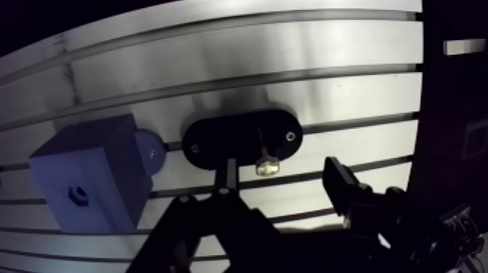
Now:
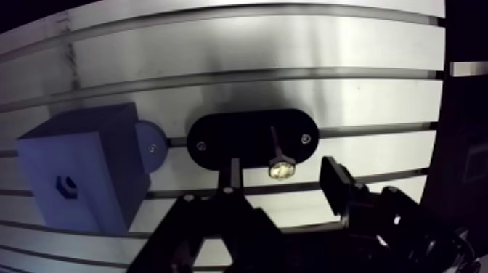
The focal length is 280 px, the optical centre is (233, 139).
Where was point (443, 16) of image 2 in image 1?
[420, 10]
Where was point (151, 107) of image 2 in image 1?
[148, 116]
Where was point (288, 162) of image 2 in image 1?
[272, 161]
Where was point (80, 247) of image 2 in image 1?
[92, 247]
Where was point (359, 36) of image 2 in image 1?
[336, 37]
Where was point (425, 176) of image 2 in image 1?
[410, 163]
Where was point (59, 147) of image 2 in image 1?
[69, 162]
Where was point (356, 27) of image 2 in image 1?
[333, 29]
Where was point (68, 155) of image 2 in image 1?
[78, 169]
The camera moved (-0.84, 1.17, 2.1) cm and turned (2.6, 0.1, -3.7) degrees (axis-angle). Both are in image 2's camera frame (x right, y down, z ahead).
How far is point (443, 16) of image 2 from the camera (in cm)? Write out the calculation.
In image 1: (420, 10)
Lens distortion: too large to triangulate
Depth by eye ~ 18.0 cm
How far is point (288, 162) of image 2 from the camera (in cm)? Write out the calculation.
In image 1: (272, 161)
Lens distortion: small
Corrected for the turn = (272, 161) rotated by (-2.6, -0.1, 3.7) degrees = (270, 176)
Shift in x = 270 - 288 = -18 px
Pixels from centre = 270 - 233 = 37 px
Depth = (focal length * move right - pixels from centre * move ahead) / shift = (280 * (-0.84) - 37 * 2.1) / (-18) = (-235.2 - 77.7) / (-18) = -312.9 / (-18) = 17.4 cm
